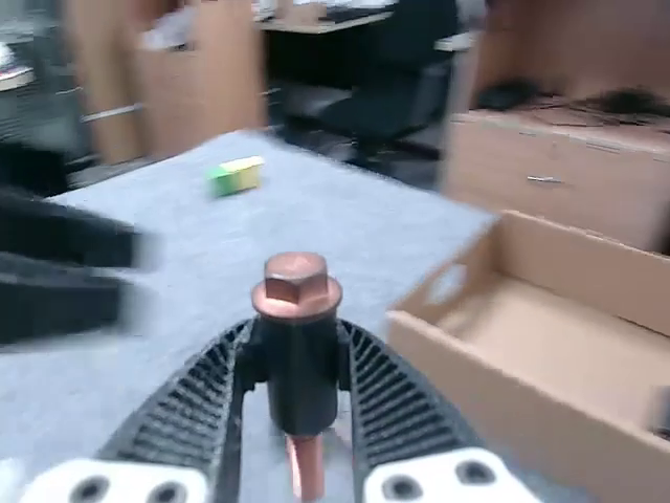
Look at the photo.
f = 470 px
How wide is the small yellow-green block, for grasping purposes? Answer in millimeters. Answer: approximately 39 millimeters
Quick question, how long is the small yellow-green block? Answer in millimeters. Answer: approximately 65 millimeters
